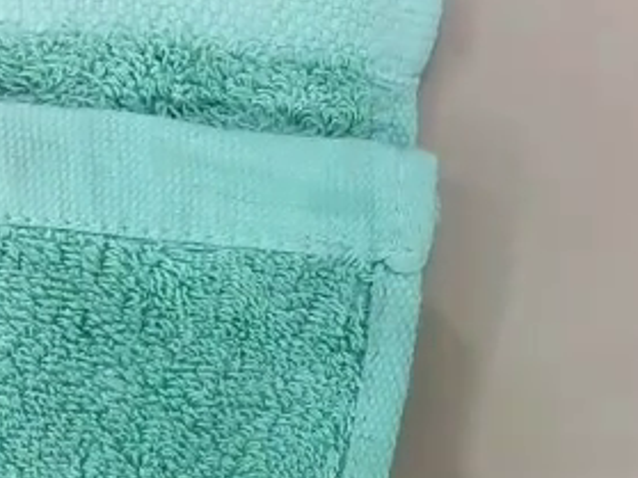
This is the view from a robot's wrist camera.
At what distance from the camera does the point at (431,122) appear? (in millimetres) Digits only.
130

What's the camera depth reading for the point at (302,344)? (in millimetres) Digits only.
138

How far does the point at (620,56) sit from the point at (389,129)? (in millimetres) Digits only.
40

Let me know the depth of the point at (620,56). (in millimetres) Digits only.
128

